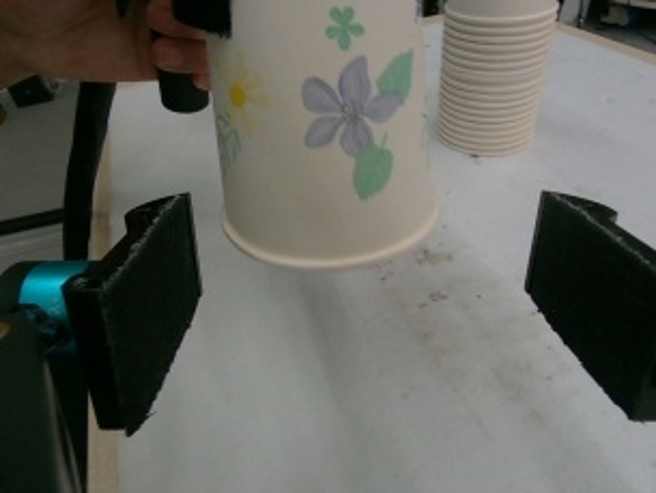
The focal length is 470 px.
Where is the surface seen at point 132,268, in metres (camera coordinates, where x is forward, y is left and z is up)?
(0.079, 0.033, -0.004)

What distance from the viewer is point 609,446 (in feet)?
0.58

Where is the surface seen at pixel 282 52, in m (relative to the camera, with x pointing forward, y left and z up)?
(0.113, 0.011, 0.047)

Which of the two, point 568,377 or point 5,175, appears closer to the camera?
point 568,377

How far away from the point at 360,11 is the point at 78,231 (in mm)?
322

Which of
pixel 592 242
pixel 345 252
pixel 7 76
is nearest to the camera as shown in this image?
pixel 592 242

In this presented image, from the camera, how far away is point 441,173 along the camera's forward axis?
1.085ft

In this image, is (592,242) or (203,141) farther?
(203,141)

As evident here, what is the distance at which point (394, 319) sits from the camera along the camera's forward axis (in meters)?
0.23

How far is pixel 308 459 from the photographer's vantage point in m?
0.18

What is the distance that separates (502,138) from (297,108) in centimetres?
25.8

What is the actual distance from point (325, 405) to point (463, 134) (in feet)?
0.76

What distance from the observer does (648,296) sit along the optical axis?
74mm

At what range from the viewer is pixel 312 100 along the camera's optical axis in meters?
0.12

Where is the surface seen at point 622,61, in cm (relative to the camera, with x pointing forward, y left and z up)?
(45.9, -29.0, 18.3)

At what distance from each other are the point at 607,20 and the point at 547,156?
293.3 centimetres

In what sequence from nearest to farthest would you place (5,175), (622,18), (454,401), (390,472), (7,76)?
(390,472), (454,401), (7,76), (5,175), (622,18)

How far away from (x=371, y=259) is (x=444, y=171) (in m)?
0.21

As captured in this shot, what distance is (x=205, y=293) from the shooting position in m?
0.26

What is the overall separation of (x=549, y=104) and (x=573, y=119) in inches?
1.23

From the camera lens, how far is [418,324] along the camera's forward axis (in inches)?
9.05

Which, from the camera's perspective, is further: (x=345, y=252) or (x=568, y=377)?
(x=568, y=377)

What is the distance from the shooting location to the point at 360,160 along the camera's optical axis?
4.98 inches
